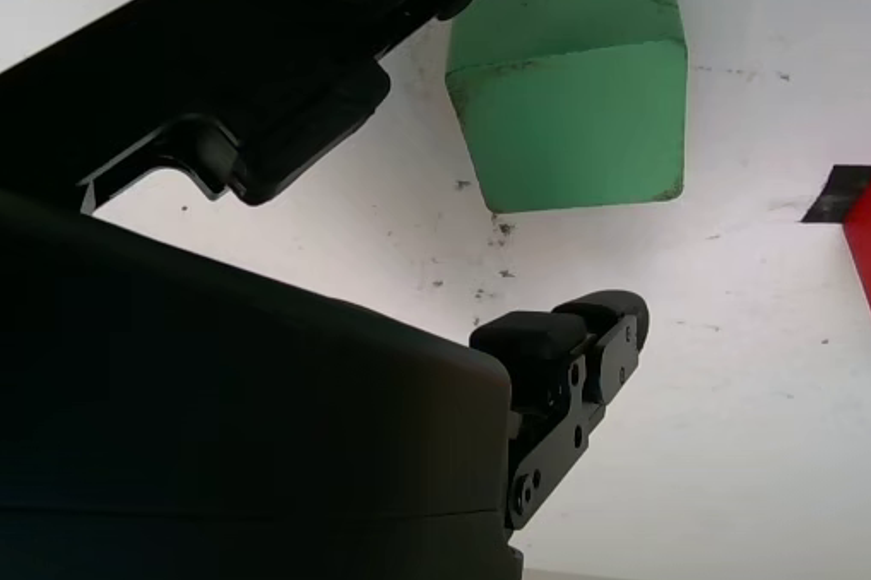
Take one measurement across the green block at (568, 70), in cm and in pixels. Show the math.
Physical size ≈ 4.6 cm
Opposite edges: (448, 90), (686, 51)
Size in pixels = √((686 - 448)² + (90 - 51)²) = 241 px
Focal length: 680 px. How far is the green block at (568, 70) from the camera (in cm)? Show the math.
Distance from the camera = focal length × physical size / size in pixels = 680 × 4.6 / 241 = 13.0 cm
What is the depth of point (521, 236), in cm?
25.2
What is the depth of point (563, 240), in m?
0.251
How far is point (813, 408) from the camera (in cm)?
33.5
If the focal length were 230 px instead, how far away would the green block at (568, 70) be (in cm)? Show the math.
Distance from the camera = focal length × physical size / size in pixels = 230 × 4.6 / 241 = 4.4 cm
